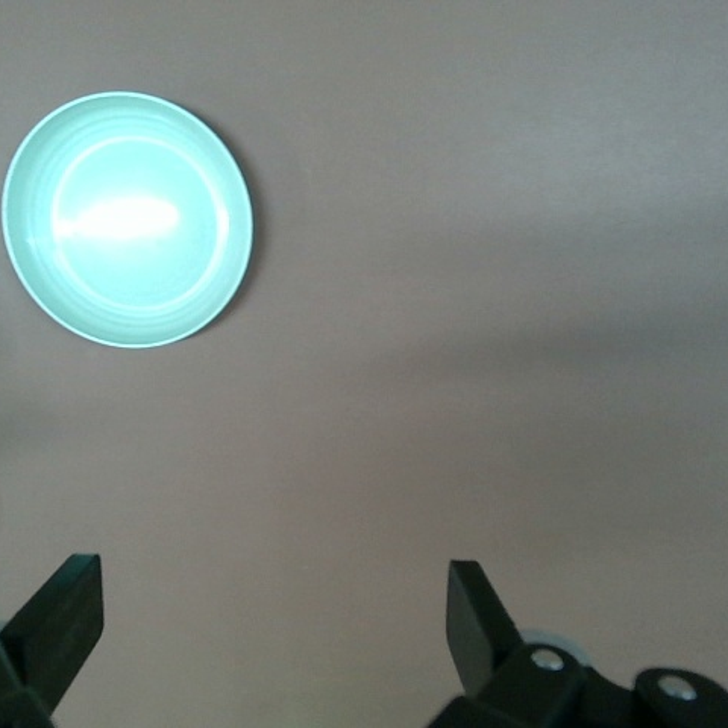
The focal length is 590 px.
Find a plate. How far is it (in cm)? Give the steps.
Position in the image: (128, 223)
Edges: (127, 93), (127, 346)
Span in pixels = 346 - 93 = 253 px
True span ≈ 19.9 cm
Depth = focal length × true span / span in pixels = 590 × 19.9 / 253 = 46.4 cm
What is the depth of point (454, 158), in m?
0.478
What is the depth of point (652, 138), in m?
0.475
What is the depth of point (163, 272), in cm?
49.5
